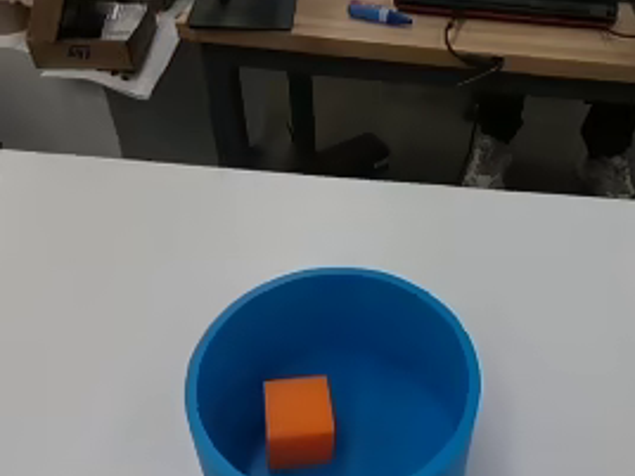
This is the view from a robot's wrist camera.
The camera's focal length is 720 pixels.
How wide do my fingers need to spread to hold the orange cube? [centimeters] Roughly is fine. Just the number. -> 4
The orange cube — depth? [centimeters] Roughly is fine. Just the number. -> 46
